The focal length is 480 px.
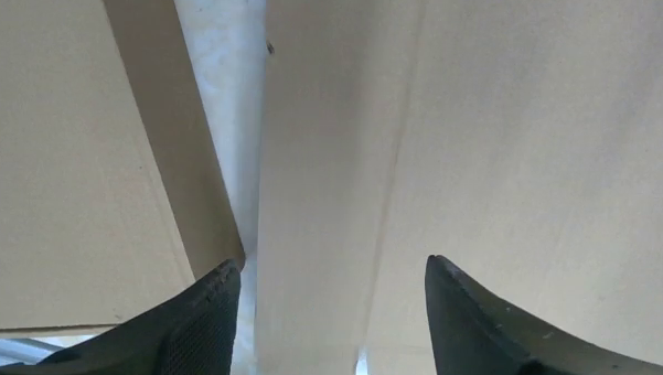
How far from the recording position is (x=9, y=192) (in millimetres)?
217

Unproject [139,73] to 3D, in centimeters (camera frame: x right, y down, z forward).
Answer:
(-7.8, -4.6, 19.6)

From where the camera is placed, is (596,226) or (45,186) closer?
(45,186)

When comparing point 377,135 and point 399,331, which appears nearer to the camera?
point 377,135

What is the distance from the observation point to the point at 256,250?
285mm

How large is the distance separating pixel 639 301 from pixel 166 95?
0.272m

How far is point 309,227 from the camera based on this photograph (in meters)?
0.272

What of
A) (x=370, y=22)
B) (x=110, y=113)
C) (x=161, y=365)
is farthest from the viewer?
(x=370, y=22)

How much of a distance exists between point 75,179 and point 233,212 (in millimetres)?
89

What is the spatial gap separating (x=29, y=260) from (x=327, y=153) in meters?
0.157

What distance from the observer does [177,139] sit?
0.221 meters

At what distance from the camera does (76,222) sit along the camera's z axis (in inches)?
8.62

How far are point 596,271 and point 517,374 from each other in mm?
226

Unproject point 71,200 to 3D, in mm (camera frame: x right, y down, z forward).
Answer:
(-117, 6, 214)

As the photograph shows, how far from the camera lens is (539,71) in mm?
221

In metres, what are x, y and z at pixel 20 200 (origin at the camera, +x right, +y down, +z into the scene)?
(-0.143, 0.006, 0.218)

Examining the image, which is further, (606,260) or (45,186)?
(606,260)

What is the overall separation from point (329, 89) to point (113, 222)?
119 mm

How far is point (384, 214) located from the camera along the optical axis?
0.262 metres

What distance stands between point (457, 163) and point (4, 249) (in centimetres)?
22.9

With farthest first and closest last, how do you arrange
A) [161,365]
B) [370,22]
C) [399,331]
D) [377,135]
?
[399,331]
[377,135]
[370,22]
[161,365]

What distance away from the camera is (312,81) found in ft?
0.781

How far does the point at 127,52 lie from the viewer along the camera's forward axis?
0.188 m
